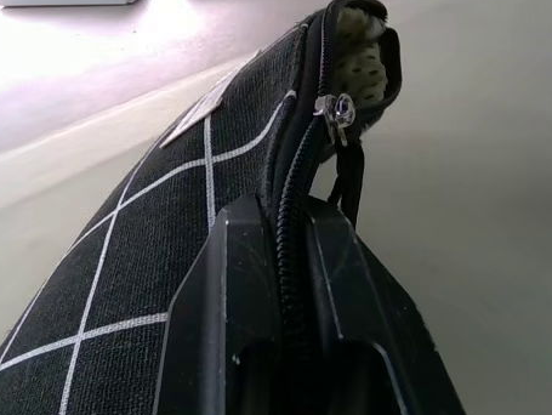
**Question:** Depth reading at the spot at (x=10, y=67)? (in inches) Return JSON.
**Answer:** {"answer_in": 13.5}

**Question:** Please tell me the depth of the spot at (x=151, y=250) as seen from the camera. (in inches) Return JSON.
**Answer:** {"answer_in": 4.2}

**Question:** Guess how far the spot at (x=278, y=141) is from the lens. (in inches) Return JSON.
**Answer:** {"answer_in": 4.1}

